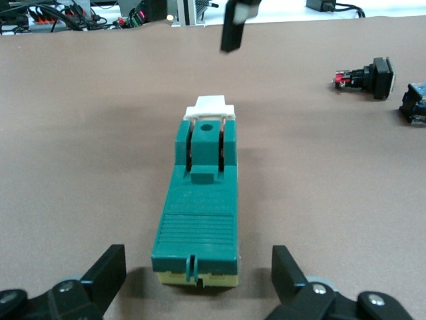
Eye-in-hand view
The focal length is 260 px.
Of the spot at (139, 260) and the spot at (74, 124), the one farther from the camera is the spot at (74, 124).
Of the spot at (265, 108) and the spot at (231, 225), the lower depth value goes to the spot at (231, 225).
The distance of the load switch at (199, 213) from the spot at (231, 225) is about 0.019 m.
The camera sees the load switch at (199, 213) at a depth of 0.142 m.
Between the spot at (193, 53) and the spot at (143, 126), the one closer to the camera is the spot at (143, 126).
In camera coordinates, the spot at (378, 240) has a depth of 0.161 m.
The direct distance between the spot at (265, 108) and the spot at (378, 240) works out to 0.182 m.
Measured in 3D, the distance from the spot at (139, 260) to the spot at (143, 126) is 0.158 m.
